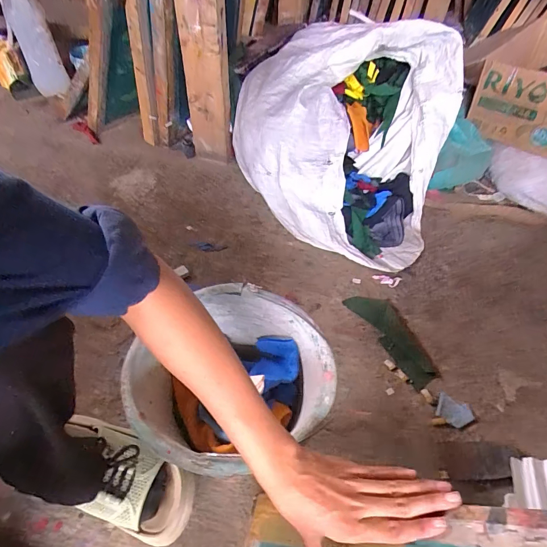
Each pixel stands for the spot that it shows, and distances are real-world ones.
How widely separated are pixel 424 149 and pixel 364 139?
14.3 cm

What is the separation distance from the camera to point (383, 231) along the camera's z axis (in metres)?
0.820

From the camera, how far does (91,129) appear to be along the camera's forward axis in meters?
1.111

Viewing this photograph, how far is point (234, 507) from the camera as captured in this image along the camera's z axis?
46.9 cm

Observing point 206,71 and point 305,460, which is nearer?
point 305,460

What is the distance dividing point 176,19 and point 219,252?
0.552 metres

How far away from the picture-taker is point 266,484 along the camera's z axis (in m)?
0.316

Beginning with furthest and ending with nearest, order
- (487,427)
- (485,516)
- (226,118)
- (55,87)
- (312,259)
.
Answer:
(55,87) → (226,118) → (312,259) → (487,427) → (485,516)

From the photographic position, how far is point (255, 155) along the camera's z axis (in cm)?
82.0

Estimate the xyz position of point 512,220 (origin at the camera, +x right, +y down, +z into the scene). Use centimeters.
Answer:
(60.5, -13.3, 89.9)

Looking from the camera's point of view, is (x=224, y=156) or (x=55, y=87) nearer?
(x=224, y=156)

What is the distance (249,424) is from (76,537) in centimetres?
33.0

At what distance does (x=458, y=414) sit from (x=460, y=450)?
0.176ft

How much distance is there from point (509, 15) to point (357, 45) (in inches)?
64.06

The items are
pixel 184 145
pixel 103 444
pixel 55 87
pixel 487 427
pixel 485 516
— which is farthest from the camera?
pixel 55 87

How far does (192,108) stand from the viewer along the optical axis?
37.18 inches

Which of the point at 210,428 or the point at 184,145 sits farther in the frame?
the point at 184,145

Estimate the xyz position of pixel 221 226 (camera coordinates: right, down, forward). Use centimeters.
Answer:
(-12.6, -11.3, 85.8)

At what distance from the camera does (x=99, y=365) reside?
61.3 centimetres

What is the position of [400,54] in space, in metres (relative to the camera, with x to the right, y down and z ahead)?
(0.318, -0.548, 0.890)

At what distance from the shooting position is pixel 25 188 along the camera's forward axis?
0.759 feet

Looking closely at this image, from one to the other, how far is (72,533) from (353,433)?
1.312ft

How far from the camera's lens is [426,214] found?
90.5cm
